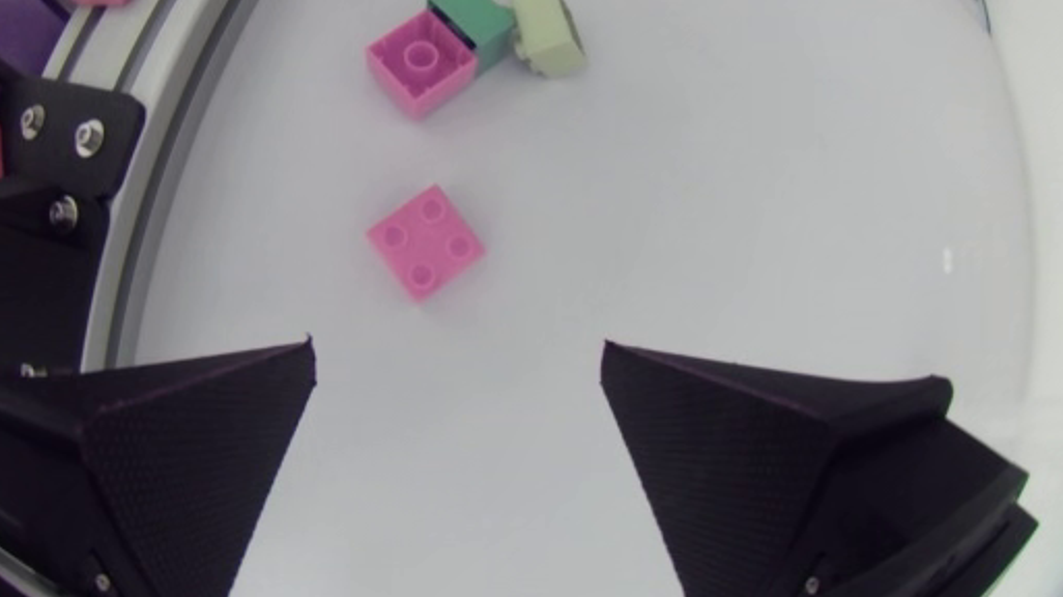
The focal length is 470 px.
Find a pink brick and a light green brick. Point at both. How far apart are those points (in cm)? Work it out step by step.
Pink brick: pixel (425, 243), depth ~ 16.5 cm
Light green brick: pixel (550, 48), depth ~ 17.1 cm
Difference in the image plane ~ 8.8 cm
Depth difference = 17.1 - 16.5 = 0.6 cm
Straight-line distance = sqrt(difference in the image plane**2 + depth difference**2) = sqrt(8.8**2 + 0.6**2) = 8.8 cm
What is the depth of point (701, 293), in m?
0.192
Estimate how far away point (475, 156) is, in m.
0.191
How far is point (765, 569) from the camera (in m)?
0.041
